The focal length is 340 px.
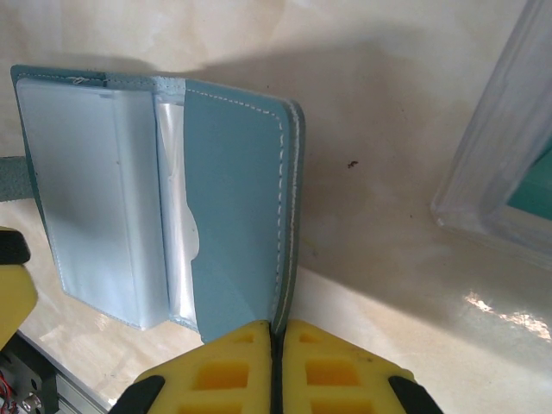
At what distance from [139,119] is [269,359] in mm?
87

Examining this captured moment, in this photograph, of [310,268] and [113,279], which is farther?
[113,279]

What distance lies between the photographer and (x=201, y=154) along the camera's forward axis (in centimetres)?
11.0

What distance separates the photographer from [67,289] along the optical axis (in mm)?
159

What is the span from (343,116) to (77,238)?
0.120 m

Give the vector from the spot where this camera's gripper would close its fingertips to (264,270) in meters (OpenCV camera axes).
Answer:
(-0.004, -0.017, 0.012)

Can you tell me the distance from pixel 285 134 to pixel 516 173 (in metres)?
0.056

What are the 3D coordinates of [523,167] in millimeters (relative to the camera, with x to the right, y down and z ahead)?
(56, -10, 76)

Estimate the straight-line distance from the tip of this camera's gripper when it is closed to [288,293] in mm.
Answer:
14

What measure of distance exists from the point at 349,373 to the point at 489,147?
6.0cm

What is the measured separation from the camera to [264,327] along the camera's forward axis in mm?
84

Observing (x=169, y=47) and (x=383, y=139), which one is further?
(x=169, y=47)

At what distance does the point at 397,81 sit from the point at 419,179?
0.025 m

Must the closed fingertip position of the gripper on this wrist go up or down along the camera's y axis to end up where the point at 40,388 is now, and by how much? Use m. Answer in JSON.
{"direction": "down", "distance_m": 0.095}

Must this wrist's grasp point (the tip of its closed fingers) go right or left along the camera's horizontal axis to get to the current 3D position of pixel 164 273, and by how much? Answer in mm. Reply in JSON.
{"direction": "left", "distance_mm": 46}

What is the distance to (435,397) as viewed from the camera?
0.106 meters

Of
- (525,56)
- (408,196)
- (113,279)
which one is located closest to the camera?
(525,56)

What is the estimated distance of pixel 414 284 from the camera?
0.097 m

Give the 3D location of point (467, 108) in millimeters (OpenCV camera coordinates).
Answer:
(44, -24, 78)

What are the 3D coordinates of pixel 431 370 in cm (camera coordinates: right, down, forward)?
(4.8, 4.9, 10.3)

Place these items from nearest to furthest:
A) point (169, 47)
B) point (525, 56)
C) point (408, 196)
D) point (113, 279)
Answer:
point (525, 56), point (408, 196), point (169, 47), point (113, 279)

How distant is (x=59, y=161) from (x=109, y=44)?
0.160 feet

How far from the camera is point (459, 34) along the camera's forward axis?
74mm

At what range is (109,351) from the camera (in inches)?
7.74

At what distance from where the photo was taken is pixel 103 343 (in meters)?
0.197

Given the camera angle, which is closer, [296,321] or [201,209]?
[296,321]

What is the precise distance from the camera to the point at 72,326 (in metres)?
0.208
